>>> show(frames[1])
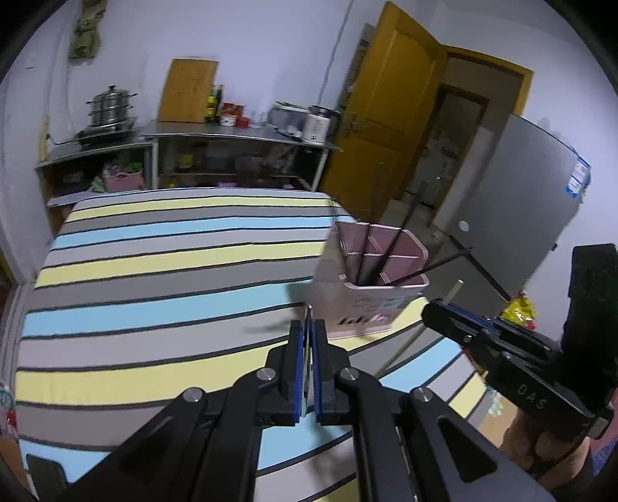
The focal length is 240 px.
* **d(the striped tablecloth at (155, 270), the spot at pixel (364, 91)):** 1.6 m
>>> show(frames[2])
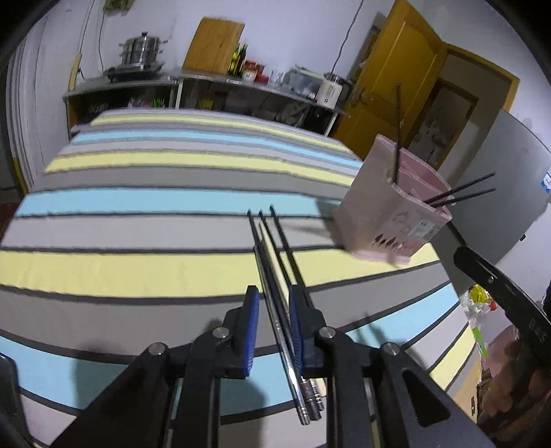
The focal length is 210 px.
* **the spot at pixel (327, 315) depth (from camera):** 0.2 m
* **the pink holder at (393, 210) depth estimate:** 0.2 m
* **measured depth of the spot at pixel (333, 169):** 0.4 m
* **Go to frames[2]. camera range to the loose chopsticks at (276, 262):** 0.2 m
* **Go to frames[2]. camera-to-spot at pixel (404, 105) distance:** 1.3 m
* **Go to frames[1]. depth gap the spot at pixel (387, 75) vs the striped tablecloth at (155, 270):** 0.8 m
